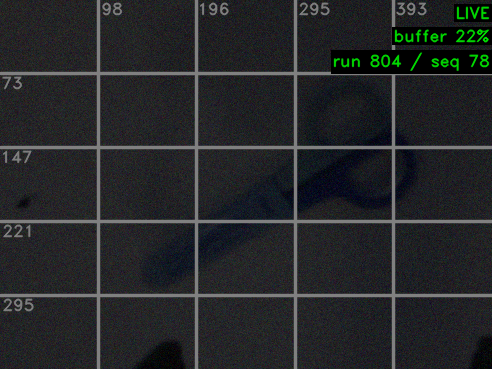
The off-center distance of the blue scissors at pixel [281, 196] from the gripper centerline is 16 millimetres to the left.
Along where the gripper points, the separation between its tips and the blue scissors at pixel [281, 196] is 129 millimetres.
